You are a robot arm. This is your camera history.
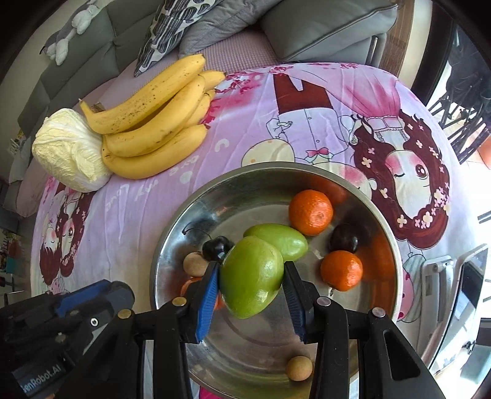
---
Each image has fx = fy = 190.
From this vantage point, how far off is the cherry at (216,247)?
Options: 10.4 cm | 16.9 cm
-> 16.9 cm
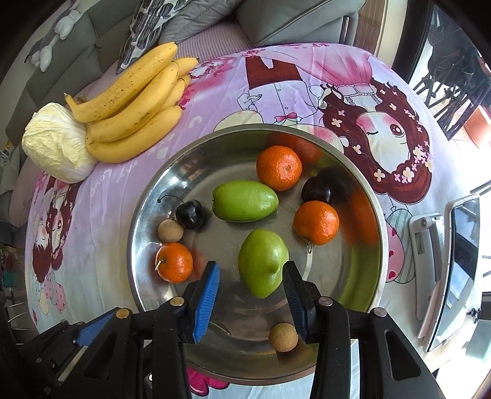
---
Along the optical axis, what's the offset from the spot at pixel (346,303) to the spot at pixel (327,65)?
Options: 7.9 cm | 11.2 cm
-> 7.9 cm
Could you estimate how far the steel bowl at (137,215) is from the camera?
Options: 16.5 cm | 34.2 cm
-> 16.5 cm
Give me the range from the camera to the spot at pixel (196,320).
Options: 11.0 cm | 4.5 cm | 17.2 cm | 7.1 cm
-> 7.1 cm
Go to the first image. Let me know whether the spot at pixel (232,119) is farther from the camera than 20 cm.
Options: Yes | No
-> Yes
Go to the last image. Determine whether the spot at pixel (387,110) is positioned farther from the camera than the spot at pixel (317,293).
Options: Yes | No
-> Yes
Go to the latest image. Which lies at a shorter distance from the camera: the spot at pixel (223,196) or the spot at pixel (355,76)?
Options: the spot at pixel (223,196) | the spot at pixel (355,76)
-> the spot at pixel (223,196)
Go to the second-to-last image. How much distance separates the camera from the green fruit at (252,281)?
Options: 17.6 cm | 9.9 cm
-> 9.9 cm
